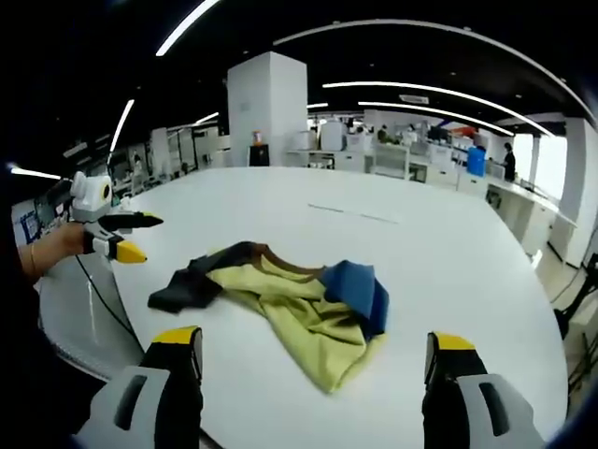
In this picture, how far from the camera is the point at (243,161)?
Approximately 116.2 inches.
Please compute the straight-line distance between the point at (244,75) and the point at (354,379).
Approximately 141.0 inches.
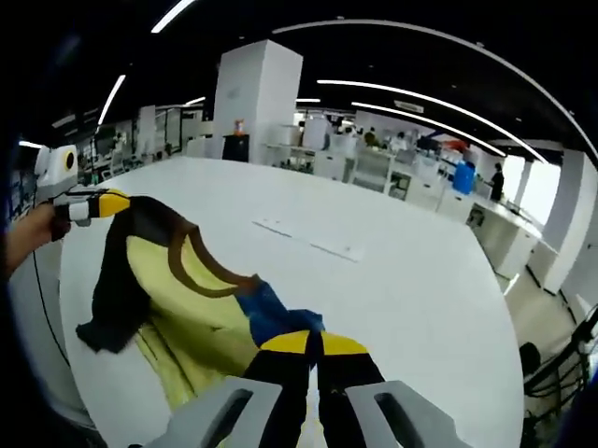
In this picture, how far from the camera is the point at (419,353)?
Approximately 9.2 inches.
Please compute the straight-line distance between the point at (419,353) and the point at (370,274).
Approximately 7.5 inches.
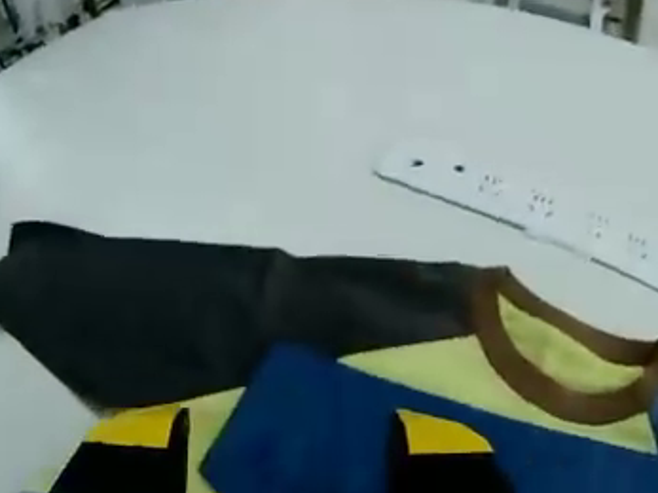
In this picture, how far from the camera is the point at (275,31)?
Approximately 24.3 inches.
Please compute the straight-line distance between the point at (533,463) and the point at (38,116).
Approximately 30.0 inches.
